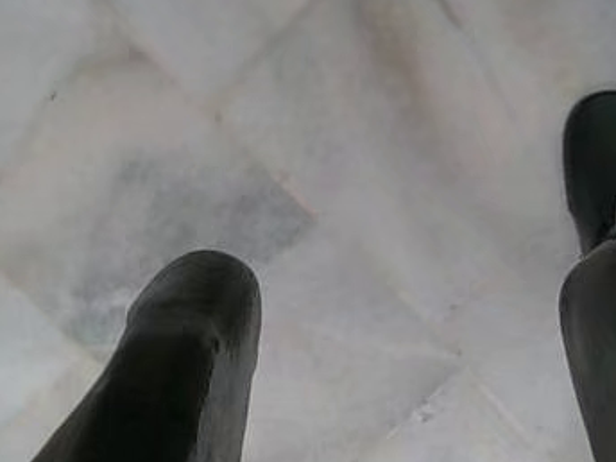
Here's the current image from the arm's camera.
- Estimate depth: the spot at pixel <376, 70>. Report lengths in millimetres.
- 579 mm
- How far away from the viewer does the spot at pixel <564, 129> sit in millimetres?
- 554 mm
- Tell me the distance from the viewpoint to the spot at pixel <38, 79>. Report lengths in millimetres.
- 640 mm
- What's the length of the vector from the spot at pixel <457, 183> to the spot at pixel <38, 79> in millimetres?
- 369 mm
- Estimate the distance between the camera and the spot at pixel <271, 380>. Report lengths in millimetres.
- 635 mm
- What's the depth of the spot at pixel <321, 104> in this frame in millimetres?
- 593 mm
- Between the spot at pixel <564, 129> and the spot at pixel <88, 235>, what's the distance in millimetres?
- 415 mm
